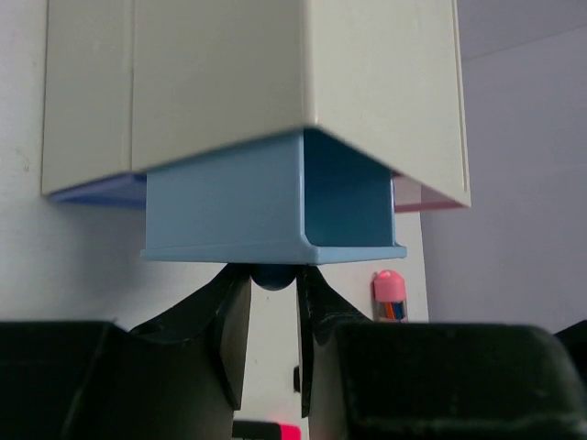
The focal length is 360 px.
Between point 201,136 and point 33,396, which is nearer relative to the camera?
point 33,396

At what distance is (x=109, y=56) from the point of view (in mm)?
144

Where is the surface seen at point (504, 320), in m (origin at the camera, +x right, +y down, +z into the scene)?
(0.428, 0.190, 0.699)

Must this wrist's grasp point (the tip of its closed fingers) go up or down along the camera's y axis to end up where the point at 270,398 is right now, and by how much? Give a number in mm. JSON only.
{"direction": "down", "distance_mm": 136}

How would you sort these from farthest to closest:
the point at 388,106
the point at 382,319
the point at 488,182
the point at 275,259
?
the point at 488,182 → the point at 382,319 → the point at 388,106 → the point at 275,259

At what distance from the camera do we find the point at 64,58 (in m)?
0.169

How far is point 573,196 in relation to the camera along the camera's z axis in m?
0.636

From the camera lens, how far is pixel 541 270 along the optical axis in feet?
2.178

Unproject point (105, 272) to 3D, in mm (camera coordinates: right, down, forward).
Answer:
(-104, 28, 204)

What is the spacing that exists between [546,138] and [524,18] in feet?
0.706

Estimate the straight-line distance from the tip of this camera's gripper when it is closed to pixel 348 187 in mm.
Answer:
47

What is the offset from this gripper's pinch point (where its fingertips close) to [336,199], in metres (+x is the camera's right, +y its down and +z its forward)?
(0.028, -0.028, 0.013)

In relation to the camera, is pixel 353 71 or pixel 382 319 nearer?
pixel 353 71

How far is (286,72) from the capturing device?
0.304 feet

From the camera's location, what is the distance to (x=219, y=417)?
0.283ft

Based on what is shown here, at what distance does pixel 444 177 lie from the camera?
207 millimetres

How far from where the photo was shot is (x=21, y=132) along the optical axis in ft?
0.575

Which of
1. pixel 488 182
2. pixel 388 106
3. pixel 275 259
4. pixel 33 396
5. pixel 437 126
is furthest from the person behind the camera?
pixel 488 182

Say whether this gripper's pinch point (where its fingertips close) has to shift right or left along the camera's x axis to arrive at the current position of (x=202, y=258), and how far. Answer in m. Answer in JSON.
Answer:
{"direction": "left", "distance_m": 0.021}

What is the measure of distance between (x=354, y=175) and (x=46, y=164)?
15.2cm

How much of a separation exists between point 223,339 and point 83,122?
0.399 ft

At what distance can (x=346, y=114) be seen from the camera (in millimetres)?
108

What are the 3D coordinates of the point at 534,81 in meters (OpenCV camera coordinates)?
(0.464, -0.267, 0.667)

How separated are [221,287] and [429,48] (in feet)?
0.602

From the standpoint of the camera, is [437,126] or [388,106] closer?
[388,106]

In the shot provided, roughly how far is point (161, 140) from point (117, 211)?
0.111 m
